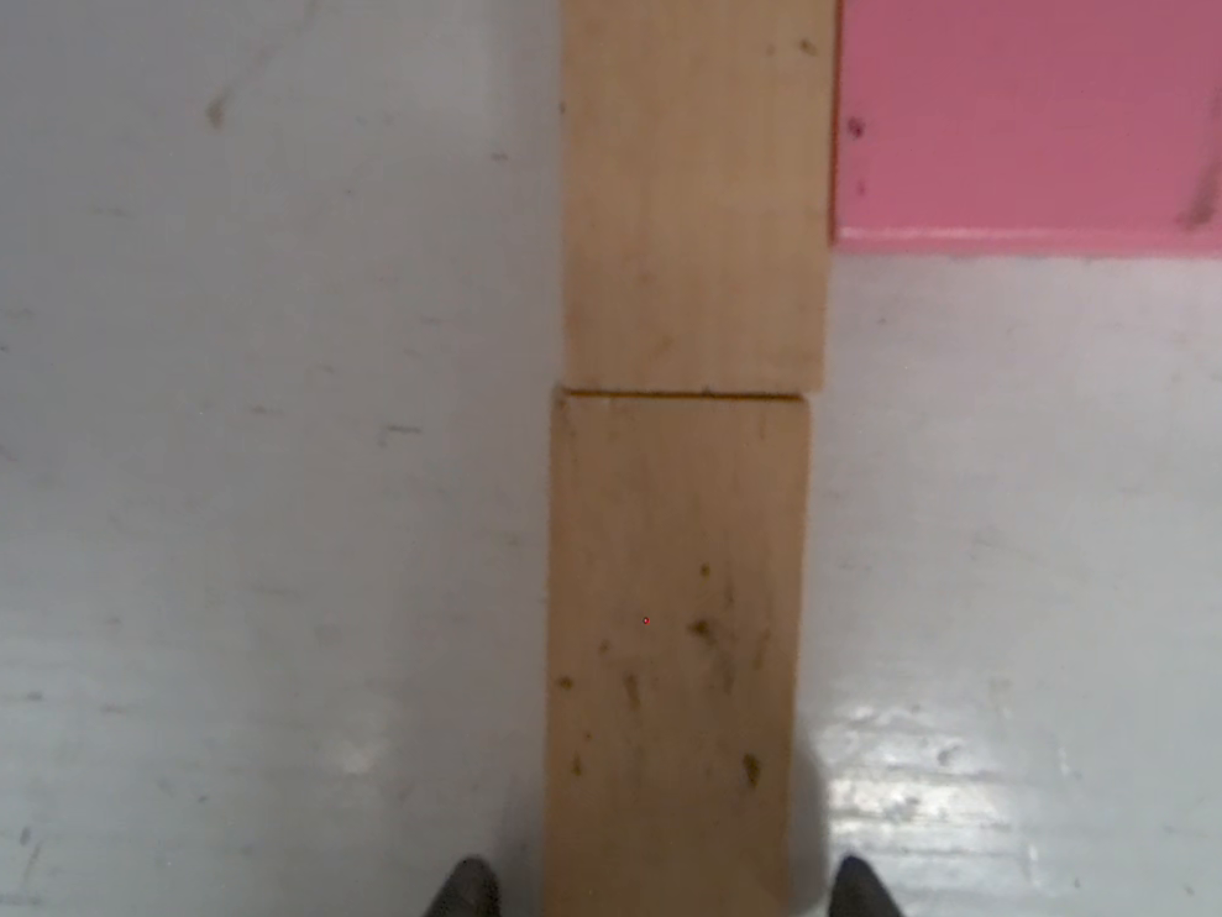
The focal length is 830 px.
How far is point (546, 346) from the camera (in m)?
0.09
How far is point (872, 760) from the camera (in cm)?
9.9
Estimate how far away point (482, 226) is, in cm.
8.7
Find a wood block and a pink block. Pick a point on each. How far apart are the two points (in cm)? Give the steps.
Wood block: at (680, 476), depth ≈ 7.8 cm
Pink block: at (1117, 74), depth ≈ 7.5 cm
Difference across the image ≈ 5.2 cm
Depth difference = 7.8 - 7.5 = 0.3 cm
Distance = sqrt(difference across the image^2 + depth difference^2) = sqrt(5.2^2 + 0.3^2) = 5.2 cm
